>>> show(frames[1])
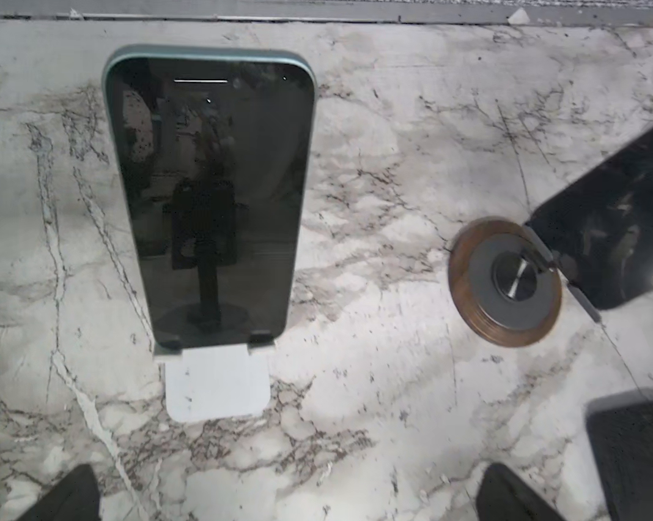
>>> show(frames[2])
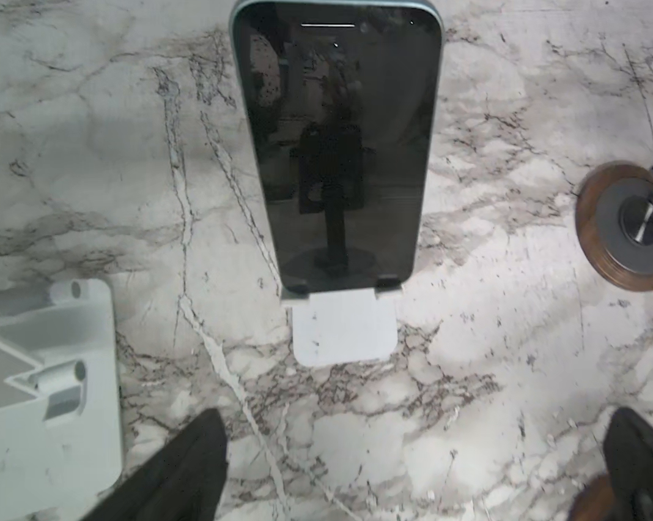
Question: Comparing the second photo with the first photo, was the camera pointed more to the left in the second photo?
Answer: yes

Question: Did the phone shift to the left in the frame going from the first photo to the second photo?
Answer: no

